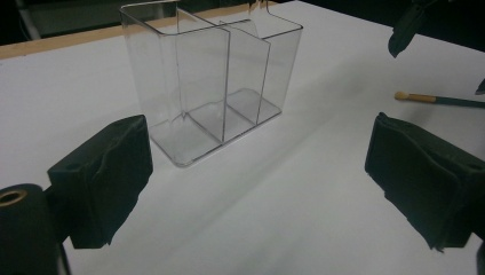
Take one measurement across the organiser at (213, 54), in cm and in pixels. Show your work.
True span ~ 12.9 cm
Opposite edges: (137, 89), (294, 56)
Apparent span = sqrt((294 - 137)**2 + (89 - 56)**2) = 160 px
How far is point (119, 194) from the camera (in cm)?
7.5
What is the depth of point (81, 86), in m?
0.267
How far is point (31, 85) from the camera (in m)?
0.259
